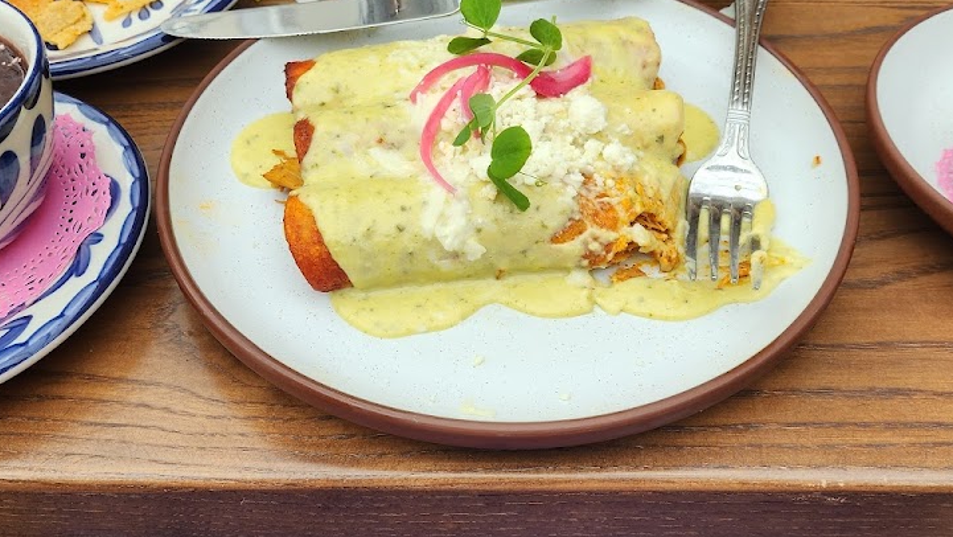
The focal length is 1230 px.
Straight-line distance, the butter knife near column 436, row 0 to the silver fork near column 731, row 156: 16 cm.
